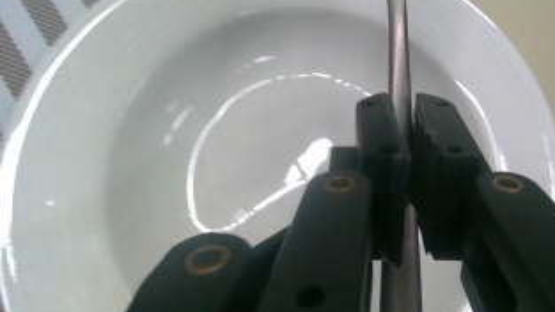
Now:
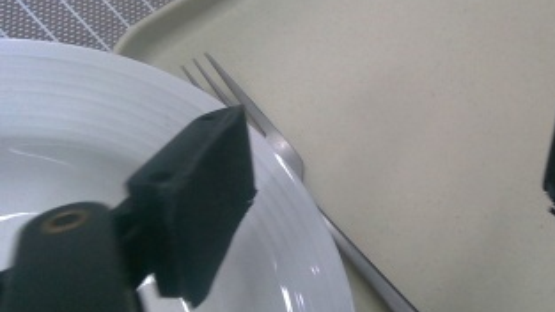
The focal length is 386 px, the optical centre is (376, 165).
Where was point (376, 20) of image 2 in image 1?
out of view
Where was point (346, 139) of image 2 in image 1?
[534, 58]
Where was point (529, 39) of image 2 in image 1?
out of view
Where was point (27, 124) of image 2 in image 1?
out of view
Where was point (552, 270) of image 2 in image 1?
out of view
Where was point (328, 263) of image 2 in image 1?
[545, 127]
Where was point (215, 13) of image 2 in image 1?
out of view
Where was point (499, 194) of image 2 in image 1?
out of view
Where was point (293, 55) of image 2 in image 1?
out of view
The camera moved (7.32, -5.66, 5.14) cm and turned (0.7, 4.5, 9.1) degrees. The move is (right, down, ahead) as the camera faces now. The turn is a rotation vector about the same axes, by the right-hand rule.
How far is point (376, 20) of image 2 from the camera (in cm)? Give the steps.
Match in image 1: out of view, so can't triangulate
Estimated depth ~ 18.6 cm
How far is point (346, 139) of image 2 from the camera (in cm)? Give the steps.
Match in image 1: (534, 58)
Lens distortion: small
Without the rotation = (534, 58) rotated by (-0.7, -4.5, -9.1) degrees = (482, 45)
Parallax in x = 482 - 346 = 136 px
Pixels from centre = 482 - 376 = 106 px
Depth = (focal length * move right - pixels from centre * move ahead) / parallax = (386 * 7.32 - 106 * 5.14) / 136 = (2825.52 - 544.84) / 136 = 2280.68 / 136 = 16.8 cm
